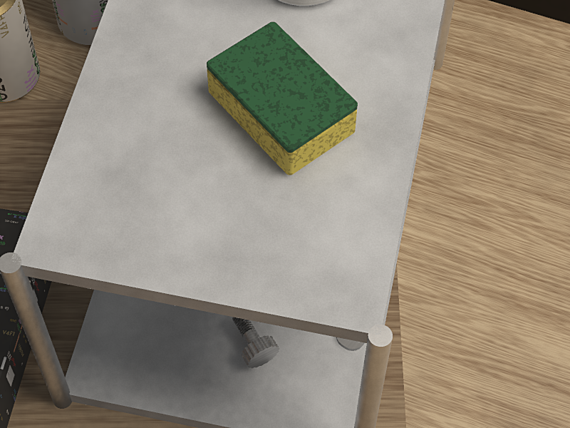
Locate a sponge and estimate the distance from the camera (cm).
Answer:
[281, 97], 81.3 cm

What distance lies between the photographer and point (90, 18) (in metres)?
1.128

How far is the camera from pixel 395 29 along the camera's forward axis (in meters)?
0.887

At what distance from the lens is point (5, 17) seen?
3.411ft

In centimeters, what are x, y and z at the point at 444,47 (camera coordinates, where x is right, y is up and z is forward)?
(14.7, 15.3, 113.1)

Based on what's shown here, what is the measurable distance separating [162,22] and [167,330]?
0.258 metres

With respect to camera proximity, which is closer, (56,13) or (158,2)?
(158,2)

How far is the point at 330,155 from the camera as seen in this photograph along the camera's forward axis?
2.724ft

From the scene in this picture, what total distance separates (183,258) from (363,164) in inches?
5.47

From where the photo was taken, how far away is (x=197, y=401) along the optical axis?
0.967 meters

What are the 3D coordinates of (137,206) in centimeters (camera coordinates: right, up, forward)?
(-9.7, 0.5, 80.9)

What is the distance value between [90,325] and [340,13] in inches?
12.87

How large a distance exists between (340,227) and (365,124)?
8.4cm

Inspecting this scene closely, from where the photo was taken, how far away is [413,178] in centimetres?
109.3

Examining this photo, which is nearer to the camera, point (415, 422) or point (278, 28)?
point (278, 28)

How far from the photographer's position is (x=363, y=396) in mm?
834

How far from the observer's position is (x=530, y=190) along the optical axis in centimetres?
108.7

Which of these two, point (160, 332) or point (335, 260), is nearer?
point (335, 260)
